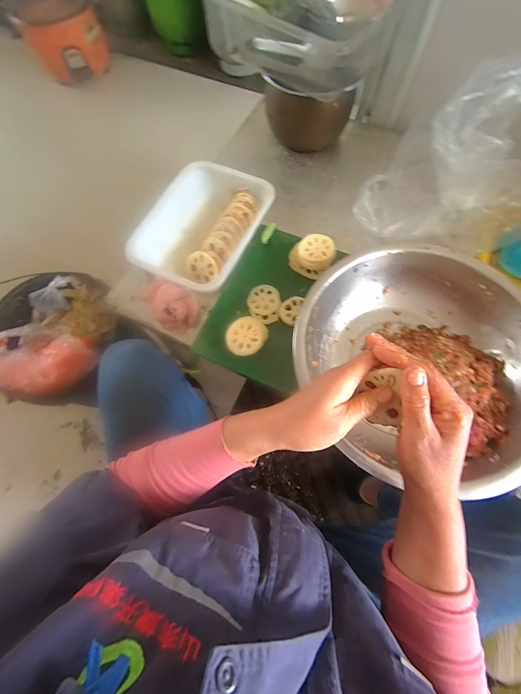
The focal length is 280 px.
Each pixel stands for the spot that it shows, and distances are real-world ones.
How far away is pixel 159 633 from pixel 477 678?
0.310 m

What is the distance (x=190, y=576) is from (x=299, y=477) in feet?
2.236

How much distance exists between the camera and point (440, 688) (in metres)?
0.248

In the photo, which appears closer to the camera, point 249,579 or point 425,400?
point 249,579

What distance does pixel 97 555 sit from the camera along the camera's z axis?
0.193 m

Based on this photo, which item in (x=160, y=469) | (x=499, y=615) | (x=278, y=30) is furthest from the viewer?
(x=278, y=30)

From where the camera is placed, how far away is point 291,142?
0.707 metres

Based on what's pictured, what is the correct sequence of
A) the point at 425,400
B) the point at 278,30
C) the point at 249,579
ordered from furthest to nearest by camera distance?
the point at 278,30, the point at 425,400, the point at 249,579

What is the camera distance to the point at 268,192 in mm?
576

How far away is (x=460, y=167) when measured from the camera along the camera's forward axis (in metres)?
0.508

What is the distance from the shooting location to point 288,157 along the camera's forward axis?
699mm

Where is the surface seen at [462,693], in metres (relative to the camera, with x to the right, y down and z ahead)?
(0.182, 0.312, 0.250)

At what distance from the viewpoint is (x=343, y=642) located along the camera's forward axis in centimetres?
22.3

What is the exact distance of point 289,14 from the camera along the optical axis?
0.490 meters

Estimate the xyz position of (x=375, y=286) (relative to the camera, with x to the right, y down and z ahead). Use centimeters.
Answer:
(20.8, -11.1, 50.5)

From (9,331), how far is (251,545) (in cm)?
70.9

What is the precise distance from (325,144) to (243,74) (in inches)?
45.29

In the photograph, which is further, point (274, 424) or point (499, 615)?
point (499, 615)

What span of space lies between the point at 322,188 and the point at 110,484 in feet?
2.264

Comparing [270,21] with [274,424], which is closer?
[274,424]

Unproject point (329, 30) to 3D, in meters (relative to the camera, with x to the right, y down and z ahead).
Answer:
(0.121, -0.555, 0.487)

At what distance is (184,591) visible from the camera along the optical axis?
0.624 feet

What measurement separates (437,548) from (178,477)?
0.856ft
